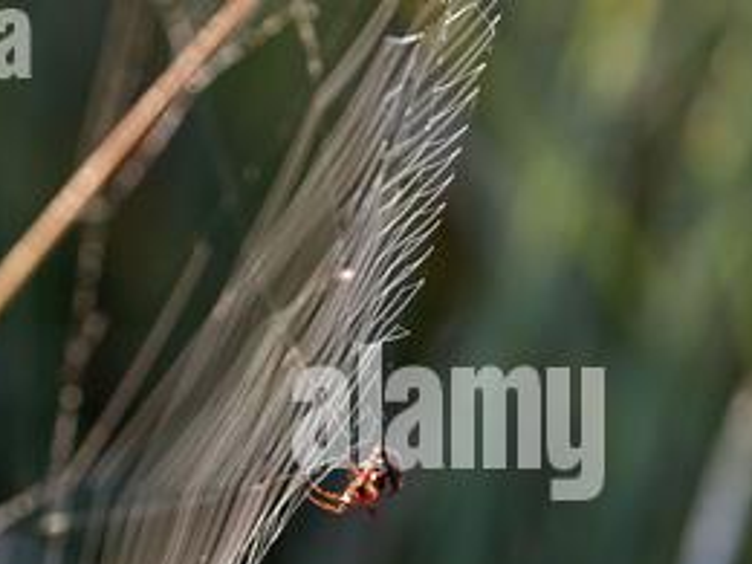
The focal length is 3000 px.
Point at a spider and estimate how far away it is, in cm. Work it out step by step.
Position in the image: (362, 484)
Edges: (322, 507), (397, 467)
Span in pixels = sqrt((397 - 322)^2 + (507 - 467)^2) = 85 px
Real span ≈ 1.1 cm
Distance = focal length * real span / span in pixels = 3000 * 1.1 / 85 = 38.8 cm
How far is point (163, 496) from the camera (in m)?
0.403
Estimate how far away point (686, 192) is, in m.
0.508
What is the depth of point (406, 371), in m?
0.507
